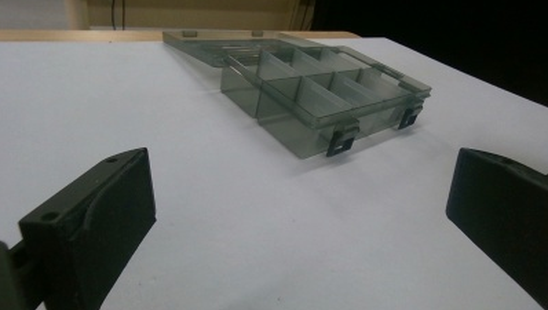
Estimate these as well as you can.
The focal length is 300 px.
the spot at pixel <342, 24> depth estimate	60 inches.
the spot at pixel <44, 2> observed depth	92 inches.
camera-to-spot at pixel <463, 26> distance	43 inches.
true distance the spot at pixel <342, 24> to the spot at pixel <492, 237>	64 inches.
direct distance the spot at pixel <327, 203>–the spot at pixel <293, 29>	77 inches.
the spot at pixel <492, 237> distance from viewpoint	3 inches.
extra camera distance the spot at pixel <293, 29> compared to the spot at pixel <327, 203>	69 inches.
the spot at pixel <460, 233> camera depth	9 inches.
